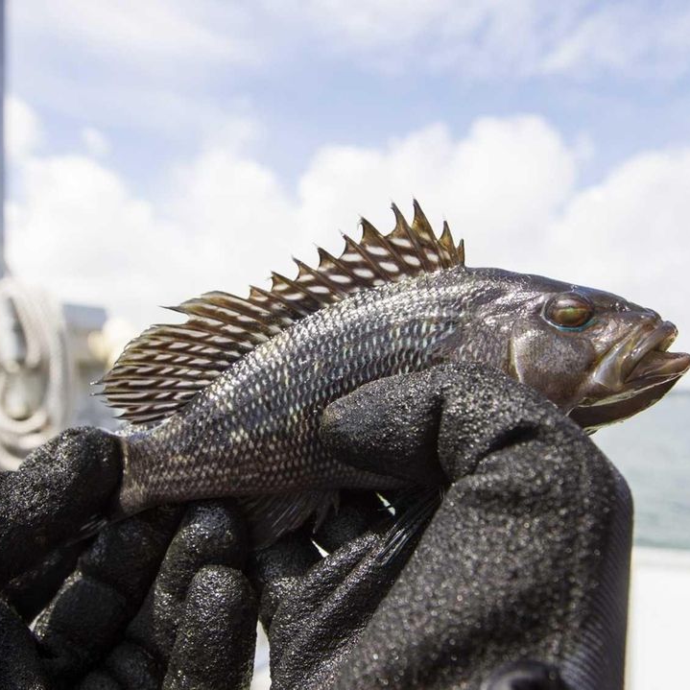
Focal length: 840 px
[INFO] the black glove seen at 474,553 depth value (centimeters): 19
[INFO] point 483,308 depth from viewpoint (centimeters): 26
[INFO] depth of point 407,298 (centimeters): 26
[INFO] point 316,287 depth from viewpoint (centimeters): 28
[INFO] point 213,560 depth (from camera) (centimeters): 26
